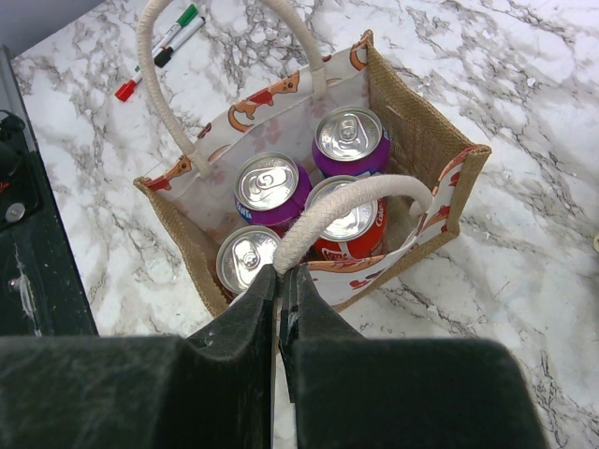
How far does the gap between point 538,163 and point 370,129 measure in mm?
203

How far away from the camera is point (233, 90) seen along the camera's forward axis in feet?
1.633

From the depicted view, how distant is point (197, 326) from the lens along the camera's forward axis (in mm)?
384

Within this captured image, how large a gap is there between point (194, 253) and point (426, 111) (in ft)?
0.618

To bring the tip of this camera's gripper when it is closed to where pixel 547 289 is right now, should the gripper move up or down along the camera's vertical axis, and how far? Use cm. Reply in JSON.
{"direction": "down", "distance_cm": 3.9}

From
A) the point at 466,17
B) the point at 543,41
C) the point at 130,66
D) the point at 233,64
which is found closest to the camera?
the point at 543,41

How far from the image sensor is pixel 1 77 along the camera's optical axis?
0.620 m

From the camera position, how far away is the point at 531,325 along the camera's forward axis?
31.9 cm

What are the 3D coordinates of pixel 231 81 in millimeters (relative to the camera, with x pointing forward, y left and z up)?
(505, 96, 198)

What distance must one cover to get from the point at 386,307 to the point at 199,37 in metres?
0.477

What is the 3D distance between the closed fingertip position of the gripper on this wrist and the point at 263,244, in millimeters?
126

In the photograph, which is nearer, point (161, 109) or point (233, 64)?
point (161, 109)

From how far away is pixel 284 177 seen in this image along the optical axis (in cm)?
29.2

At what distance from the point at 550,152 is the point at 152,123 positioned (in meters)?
0.485

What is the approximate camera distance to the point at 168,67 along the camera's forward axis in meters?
0.543

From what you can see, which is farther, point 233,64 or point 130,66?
point 130,66

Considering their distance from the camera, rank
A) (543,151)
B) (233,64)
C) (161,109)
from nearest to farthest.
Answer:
(161,109) < (543,151) < (233,64)

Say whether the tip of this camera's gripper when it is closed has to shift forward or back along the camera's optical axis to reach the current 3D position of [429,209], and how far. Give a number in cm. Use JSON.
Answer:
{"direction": "forward", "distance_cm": 7.8}

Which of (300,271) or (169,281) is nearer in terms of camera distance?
(300,271)

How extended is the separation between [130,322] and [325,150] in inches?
11.25

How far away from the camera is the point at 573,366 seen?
0.301 meters

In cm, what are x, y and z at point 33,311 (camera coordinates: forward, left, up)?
(43.2, 31.8, -10.1)

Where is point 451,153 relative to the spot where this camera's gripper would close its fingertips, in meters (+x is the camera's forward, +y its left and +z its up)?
(0.105, -0.111, 0.068)

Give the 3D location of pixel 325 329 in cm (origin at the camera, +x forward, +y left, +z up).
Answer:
(8.2, -0.5, -2.3)

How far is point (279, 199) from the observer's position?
287 mm

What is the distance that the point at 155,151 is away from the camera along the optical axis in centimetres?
48.7

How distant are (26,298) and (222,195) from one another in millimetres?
303
